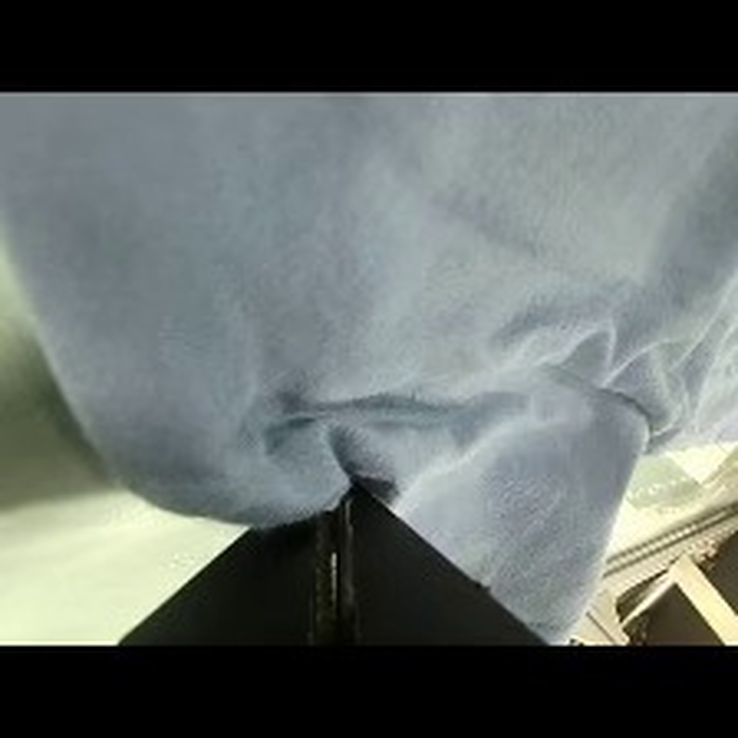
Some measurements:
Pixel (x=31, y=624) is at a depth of 14.6cm.
